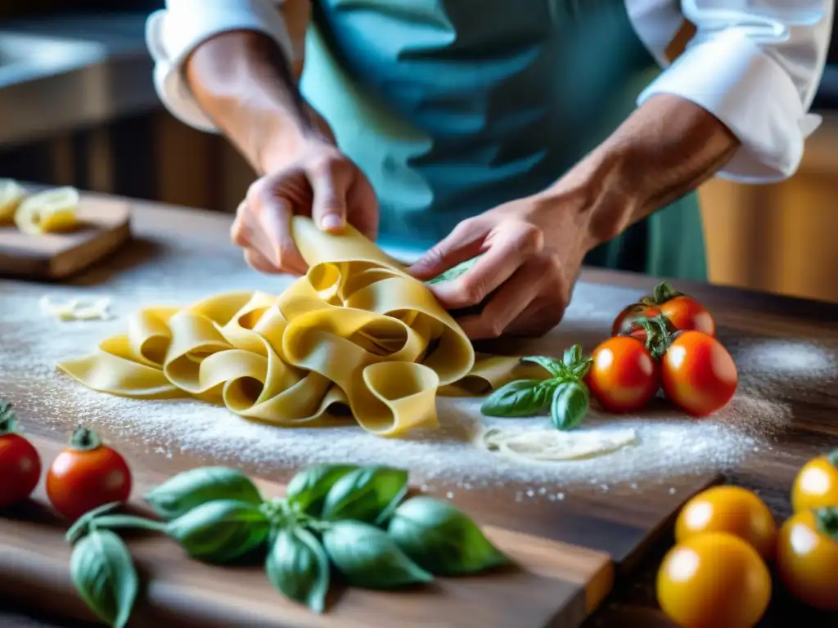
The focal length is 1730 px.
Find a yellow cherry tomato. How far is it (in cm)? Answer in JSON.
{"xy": [729, 518], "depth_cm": 89.5}
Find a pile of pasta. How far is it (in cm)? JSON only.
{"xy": [306, 347], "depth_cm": 110.2}
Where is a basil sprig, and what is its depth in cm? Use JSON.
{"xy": [547, 391], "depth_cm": 107.8}
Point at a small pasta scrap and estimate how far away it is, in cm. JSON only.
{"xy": [77, 309], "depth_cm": 126.0}
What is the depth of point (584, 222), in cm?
123.3
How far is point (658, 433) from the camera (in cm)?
106.3
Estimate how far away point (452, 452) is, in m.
1.034
